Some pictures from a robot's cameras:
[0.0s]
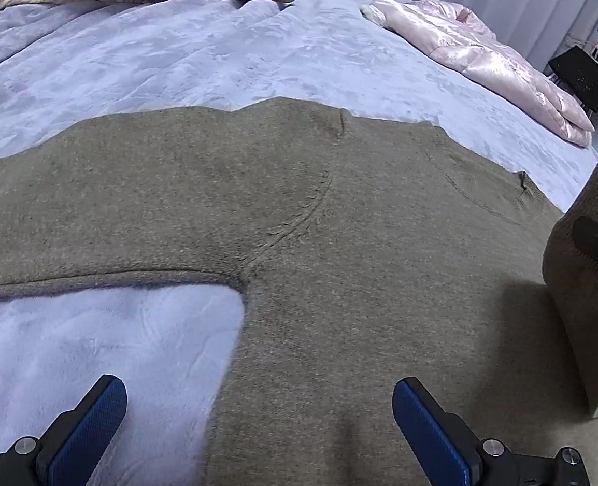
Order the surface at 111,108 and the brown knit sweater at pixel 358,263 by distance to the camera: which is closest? the brown knit sweater at pixel 358,263
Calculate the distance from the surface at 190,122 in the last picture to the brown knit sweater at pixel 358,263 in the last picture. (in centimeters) about 15 centimetres
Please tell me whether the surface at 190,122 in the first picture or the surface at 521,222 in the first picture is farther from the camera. the surface at 521,222 in the first picture
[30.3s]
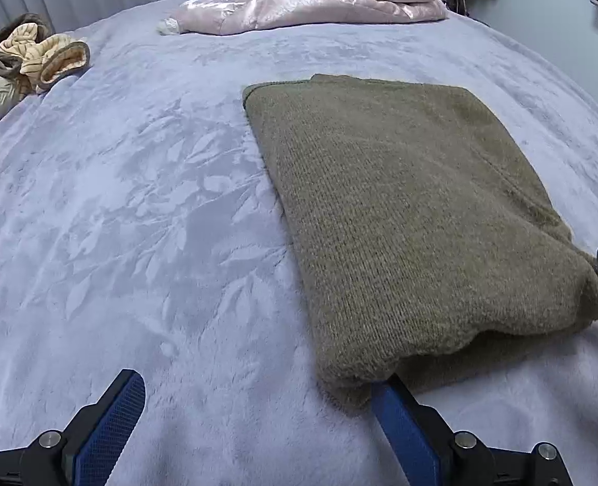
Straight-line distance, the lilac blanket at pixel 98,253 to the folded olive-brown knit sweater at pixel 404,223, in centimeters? about 20 centimetres
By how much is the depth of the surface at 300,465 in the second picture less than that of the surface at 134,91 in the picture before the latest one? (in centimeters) 11 centimetres
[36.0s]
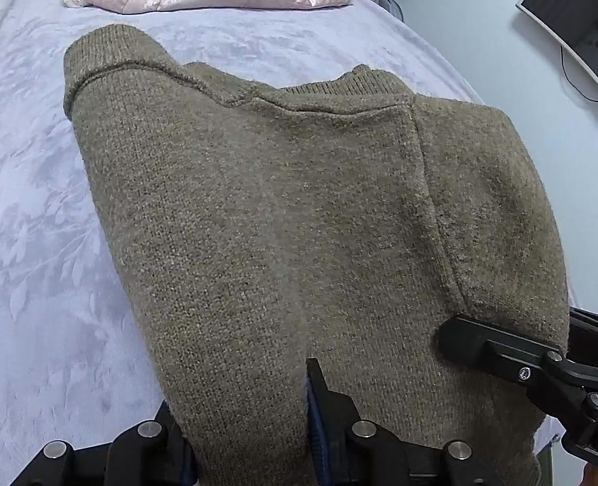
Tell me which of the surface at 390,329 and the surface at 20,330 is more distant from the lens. the surface at 20,330
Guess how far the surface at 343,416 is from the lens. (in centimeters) about 7 centimetres
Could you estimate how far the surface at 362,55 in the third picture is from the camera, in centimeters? about 51 centimetres
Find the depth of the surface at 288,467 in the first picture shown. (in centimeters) about 11 centimetres
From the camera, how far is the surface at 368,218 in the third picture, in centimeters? about 14 centimetres
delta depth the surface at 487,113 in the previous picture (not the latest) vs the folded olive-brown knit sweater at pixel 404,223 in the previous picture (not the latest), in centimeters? about 10 centimetres
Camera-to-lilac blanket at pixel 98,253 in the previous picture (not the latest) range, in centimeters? about 19 centimetres
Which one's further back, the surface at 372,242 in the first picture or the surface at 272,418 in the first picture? the surface at 372,242 in the first picture
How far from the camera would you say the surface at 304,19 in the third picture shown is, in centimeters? about 54 centimetres
